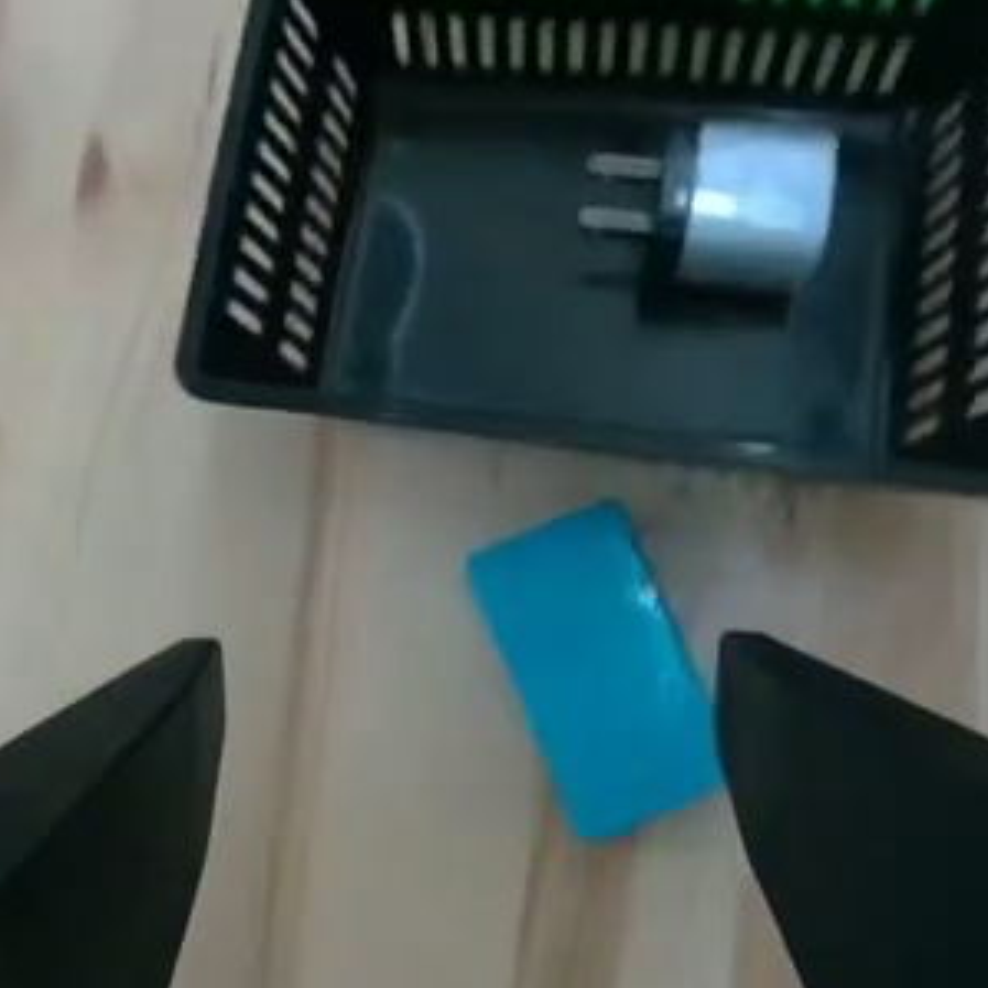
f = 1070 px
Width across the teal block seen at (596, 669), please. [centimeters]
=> 3.5 cm
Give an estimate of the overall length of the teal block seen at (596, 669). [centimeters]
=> 6.2 cm
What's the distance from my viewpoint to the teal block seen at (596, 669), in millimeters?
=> 215 mm
